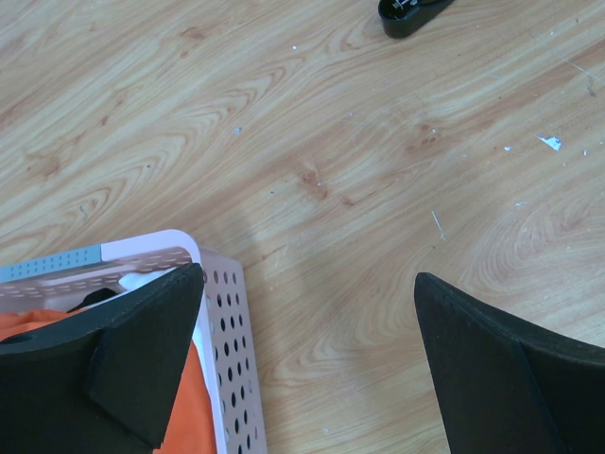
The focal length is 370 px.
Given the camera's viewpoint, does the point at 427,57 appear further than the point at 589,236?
Yes

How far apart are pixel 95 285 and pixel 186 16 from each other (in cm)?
24.9

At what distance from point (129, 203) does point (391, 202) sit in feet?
0.73

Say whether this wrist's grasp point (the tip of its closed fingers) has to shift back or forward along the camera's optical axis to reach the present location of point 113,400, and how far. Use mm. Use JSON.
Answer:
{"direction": "back", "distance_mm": 65}

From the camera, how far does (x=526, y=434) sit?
0.07m

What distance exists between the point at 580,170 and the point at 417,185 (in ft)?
0.35

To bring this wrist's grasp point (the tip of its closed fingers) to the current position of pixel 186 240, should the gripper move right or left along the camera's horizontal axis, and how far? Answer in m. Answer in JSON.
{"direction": "left", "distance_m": 0.068}

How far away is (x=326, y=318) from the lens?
268 mm

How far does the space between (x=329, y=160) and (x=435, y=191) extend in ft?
0.27

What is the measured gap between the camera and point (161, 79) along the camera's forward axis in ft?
1.09

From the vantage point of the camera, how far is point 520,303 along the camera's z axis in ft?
0.79

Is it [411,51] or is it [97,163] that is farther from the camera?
[97,163]

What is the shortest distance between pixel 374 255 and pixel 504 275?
0.09 metres

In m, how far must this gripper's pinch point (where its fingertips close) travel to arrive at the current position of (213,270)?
0.10

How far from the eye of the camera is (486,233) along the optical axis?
25.1cm

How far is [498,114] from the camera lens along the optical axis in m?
0.26

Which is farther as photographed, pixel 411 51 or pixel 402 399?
pixel 411 51

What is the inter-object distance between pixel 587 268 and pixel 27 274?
0.36 metres

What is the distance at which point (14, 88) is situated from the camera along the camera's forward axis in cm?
37.2

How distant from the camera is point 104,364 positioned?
0.08 metres

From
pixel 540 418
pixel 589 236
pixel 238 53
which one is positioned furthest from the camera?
pixel 238 53

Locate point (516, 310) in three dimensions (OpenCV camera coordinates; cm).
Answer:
(13.7, 5.3, 24.0)

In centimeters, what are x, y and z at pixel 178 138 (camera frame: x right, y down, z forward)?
(-11.3, -7.9, 31.9)

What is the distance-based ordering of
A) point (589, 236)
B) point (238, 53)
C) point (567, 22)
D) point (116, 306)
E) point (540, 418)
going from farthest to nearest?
point (238, 53), point (567, 22), point (589, 236), point (116, 306), point (540, 418)

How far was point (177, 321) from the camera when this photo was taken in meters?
0.12

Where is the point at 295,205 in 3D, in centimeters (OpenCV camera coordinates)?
(-1.0, -1.9, 28.6)

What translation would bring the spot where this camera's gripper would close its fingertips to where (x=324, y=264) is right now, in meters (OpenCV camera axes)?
(0.013, 0.007, 0.125)
